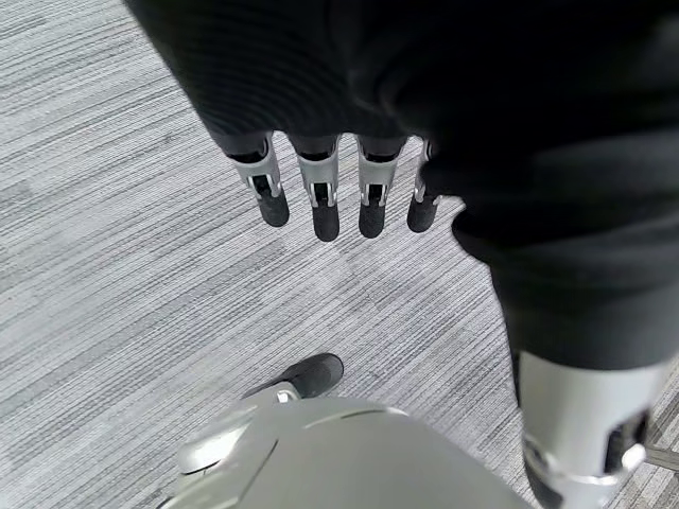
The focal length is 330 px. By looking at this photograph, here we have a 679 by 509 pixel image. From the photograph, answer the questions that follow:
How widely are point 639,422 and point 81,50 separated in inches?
37.88

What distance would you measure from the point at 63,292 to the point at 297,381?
41.5 centimetres

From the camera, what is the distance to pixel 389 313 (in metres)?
0.62

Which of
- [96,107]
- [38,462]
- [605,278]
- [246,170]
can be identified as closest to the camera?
[605,278]

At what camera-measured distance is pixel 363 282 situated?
62.5 cm

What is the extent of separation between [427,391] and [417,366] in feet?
0.15

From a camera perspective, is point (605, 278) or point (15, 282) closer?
point (605, 278)

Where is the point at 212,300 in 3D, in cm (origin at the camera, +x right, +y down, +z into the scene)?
(-23.3, 4.7, 57.7)

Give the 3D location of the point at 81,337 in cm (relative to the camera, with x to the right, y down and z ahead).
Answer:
(-42.8, 10.4, 53.7)

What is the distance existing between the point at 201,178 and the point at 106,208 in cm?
16.8

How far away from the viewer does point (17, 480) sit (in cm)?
48.1

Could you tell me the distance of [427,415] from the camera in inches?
22.90

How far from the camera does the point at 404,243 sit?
0.66m

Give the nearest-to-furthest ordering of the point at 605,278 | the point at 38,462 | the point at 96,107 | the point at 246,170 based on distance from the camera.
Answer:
the point at 605,278
the point at 246,170
the point at 38,462
the point at 96,107

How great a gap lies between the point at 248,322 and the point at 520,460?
1.796 ft

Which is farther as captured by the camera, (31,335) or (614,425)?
(31,335)

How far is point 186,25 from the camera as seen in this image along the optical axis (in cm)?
6.4

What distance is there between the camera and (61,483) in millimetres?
488

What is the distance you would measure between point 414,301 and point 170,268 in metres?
0.44

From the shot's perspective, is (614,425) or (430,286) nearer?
(614,425)

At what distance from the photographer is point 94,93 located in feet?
2.10

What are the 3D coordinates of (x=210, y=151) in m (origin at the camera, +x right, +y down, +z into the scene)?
(-0.266, -0.239, 0.649)

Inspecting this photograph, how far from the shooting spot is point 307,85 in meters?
0.07
